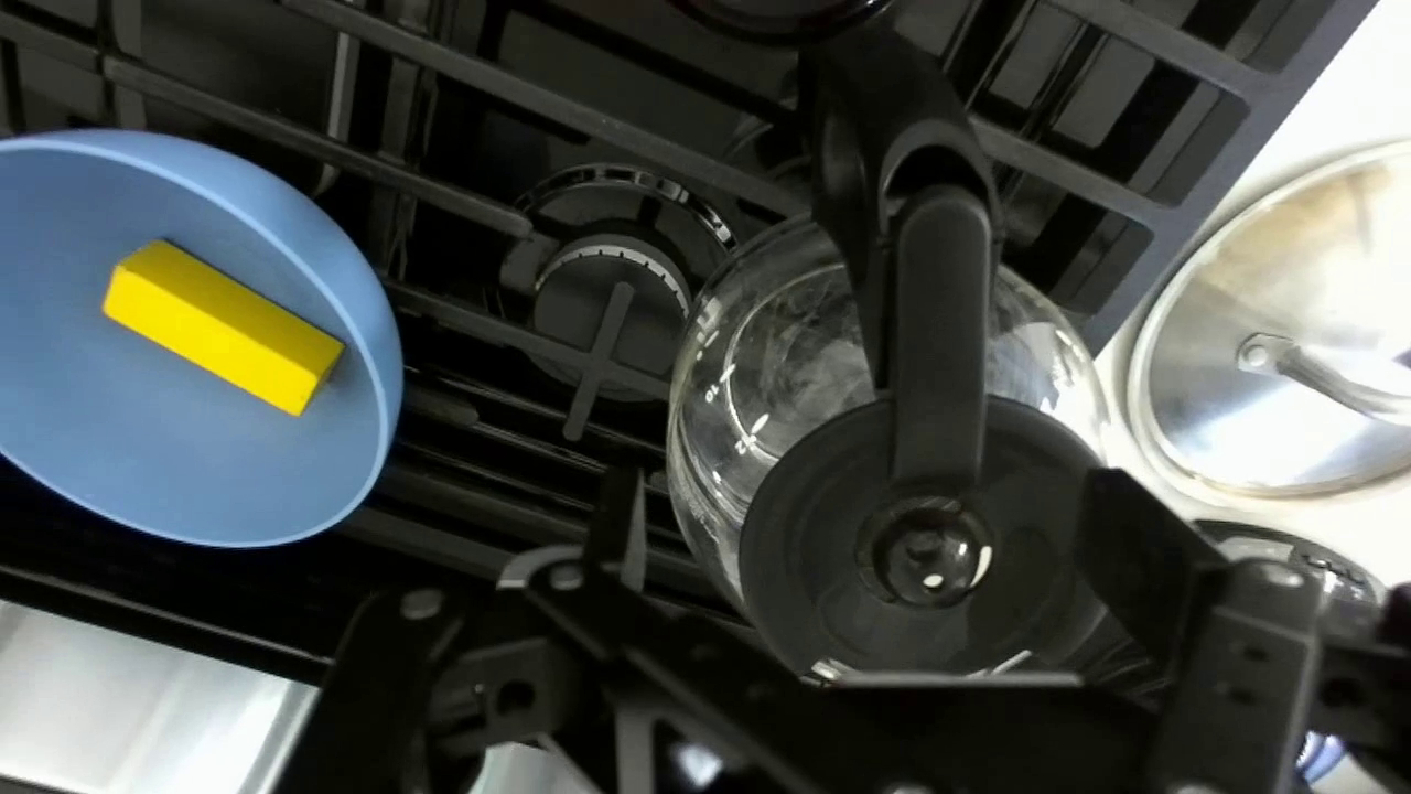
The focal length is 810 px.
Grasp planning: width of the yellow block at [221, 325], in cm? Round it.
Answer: Something like 4 centimetres.
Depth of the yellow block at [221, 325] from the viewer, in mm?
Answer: Roughly 322 millimetres from the viewpoint.
